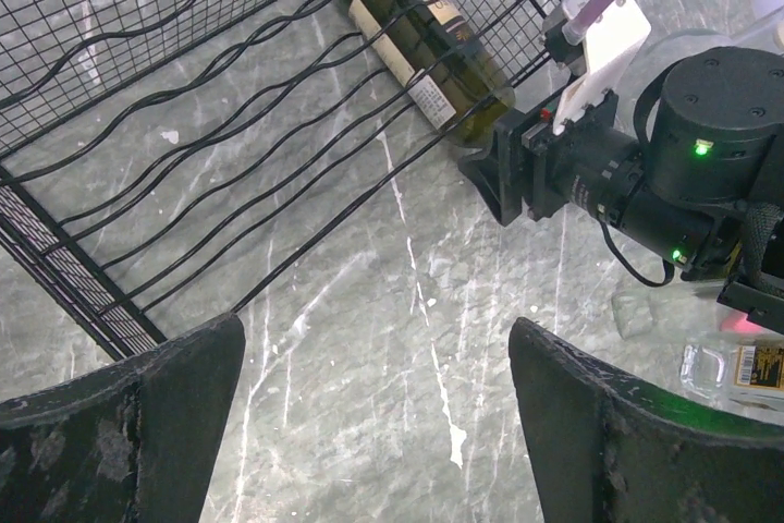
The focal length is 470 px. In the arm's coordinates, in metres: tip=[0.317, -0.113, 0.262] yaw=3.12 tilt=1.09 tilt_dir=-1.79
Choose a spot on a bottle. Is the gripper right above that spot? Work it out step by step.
Bottle: pixel (467, 81)
Spot straight below the gripper: (277, 332)
Error right in the image: about 0.134 m
Error up in the image: about 0.206 m
Image right, in the arm's axes = (cos(yaw), sin(yaw)) = (cos(3.12), sin(3.12)) = (-1.000, 0.022)
Image up, in the arm's axes = (-sin(yaw), cos(yaw)) = (-0.022, -1.000)
Move = error right * image right + error up * image up = 0.134 * (-1.000, 0.022) + 0.206 * (-0.022, -1.000) = (-0.139, -0.203) m
New position = tip + move = (0.317, -0.113) + (-0.139, -0.203) = (0.178, -0.316) m
Length of the move = sqrt((-0.139)^2 + (-0.203)^2) = 0.246 m
Lined up (within 0.02 m)? 0.246 >= 0.02, so no
